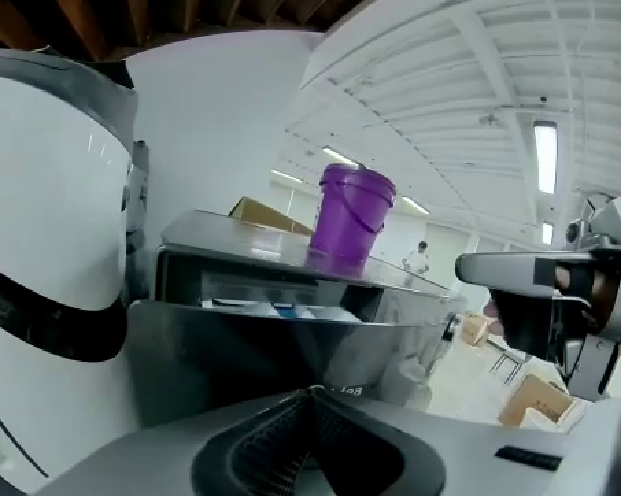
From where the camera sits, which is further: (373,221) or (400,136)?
(400,136)

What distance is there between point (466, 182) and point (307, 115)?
2.85 metres

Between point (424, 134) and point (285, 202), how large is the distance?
17.184 feet

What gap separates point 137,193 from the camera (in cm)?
79.9

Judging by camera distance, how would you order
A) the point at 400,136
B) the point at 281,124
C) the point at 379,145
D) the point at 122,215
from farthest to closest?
the point at 379,145 → the point at 400,136 → the point at 281,124 → the point at 122,215

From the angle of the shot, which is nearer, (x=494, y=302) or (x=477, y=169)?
(x=494, y=302)

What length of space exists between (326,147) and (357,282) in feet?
12.44

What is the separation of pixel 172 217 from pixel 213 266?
1.38 metres

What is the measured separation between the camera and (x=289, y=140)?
4.12m

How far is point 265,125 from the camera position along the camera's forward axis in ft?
4.80

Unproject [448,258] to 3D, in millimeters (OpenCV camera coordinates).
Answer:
(4086, 178, 5510)

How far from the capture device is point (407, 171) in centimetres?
377.6

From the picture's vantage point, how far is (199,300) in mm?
137

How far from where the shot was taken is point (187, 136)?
1.15 m

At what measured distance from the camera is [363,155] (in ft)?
12.55

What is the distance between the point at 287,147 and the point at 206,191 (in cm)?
365.2

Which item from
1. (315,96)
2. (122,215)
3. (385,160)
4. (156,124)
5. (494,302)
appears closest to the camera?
(494,302)

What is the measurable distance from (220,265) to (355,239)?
309 millimetres

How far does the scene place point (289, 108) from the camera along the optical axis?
5.077ft

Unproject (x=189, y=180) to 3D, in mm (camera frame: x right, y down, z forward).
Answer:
(-772, -464, 1233)

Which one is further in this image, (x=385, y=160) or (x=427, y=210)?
(x=427, y=210)

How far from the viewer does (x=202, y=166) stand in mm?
1259

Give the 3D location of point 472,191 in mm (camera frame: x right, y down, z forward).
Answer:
(2958, -1158, 3311)
